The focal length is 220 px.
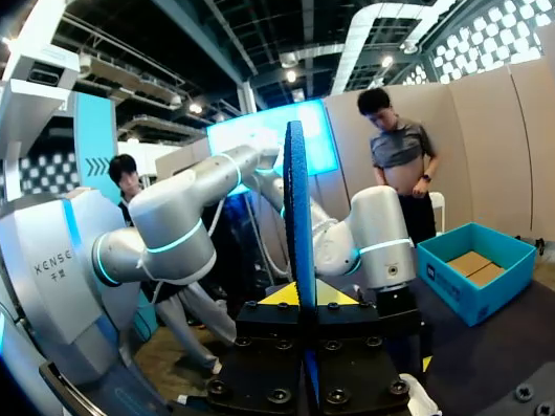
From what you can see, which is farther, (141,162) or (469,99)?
(141,162)

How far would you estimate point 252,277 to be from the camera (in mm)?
2299

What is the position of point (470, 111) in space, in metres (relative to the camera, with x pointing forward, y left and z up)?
(1.414, -1.903, 0.976)

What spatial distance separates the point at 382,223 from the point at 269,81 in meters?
6.136

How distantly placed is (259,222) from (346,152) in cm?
110.5

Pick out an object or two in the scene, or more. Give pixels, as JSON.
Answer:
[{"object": "insole", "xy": [296, 215]}]

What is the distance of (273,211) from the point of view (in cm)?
224.0

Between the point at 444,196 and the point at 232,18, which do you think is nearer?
the point at 444,196

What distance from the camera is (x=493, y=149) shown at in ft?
4.291

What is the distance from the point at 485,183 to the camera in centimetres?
152.2

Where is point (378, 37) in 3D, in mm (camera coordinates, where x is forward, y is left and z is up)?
(4049, -2472, 4518)

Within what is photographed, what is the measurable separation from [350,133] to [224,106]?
5.410m

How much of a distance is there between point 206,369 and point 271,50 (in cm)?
625.2

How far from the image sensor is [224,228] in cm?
220.5

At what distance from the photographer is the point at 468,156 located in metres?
1.638

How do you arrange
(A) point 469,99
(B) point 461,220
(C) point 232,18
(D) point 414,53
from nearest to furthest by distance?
1. (A) point 469,99
2. (B) point 461,220
3. (C) point 232,18
4. (D) point 414,53

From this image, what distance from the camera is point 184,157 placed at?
8.163 feet

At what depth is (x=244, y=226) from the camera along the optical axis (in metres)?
2.197
